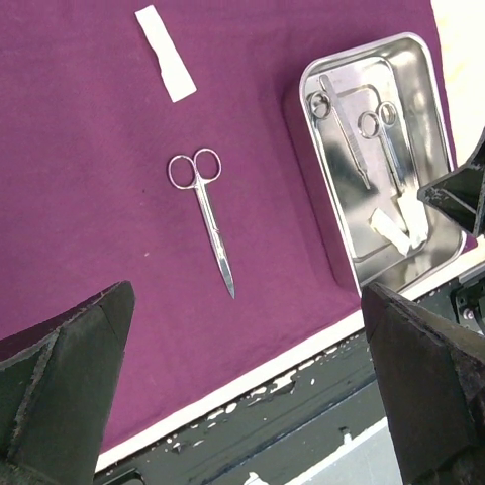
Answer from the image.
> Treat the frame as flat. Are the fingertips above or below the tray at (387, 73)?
Below.
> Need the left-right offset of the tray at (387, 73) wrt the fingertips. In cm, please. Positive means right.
+15
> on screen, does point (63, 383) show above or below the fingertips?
Below.
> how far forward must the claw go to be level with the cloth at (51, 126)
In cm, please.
17
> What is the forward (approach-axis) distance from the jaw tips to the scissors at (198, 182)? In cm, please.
18
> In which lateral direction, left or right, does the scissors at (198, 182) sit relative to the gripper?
left
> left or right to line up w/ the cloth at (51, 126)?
left
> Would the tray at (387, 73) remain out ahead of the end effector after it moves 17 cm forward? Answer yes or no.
Yes.
